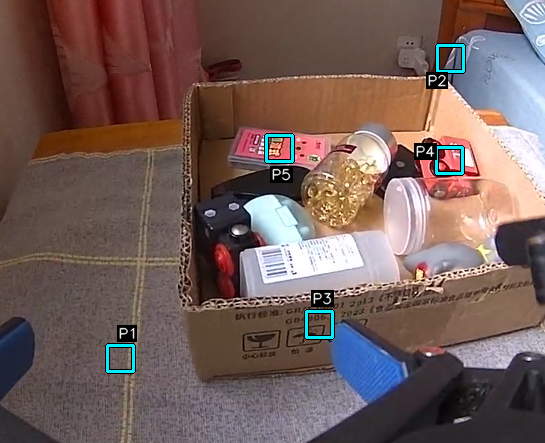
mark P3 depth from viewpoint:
23.9 cm
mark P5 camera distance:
40.4 cm
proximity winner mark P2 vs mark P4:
Mark P4
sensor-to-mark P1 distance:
27.4 cm
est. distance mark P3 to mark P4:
20.5 cm
